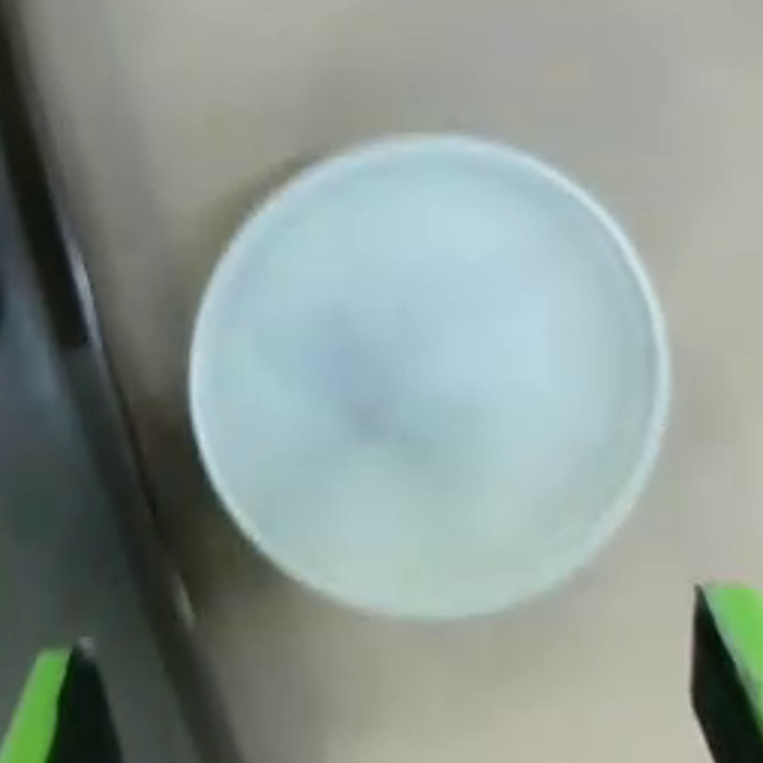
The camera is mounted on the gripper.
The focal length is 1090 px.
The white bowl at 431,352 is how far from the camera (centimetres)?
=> Depth: 29.7 centimetres.
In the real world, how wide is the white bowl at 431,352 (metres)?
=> roughly 0.113 metres
